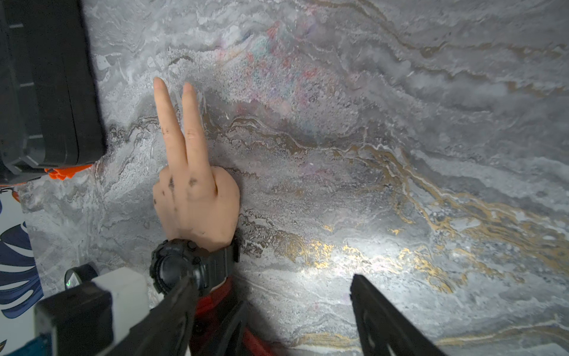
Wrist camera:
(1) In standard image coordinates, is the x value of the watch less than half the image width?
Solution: Yes
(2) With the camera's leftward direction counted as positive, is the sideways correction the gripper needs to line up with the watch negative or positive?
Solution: Positive
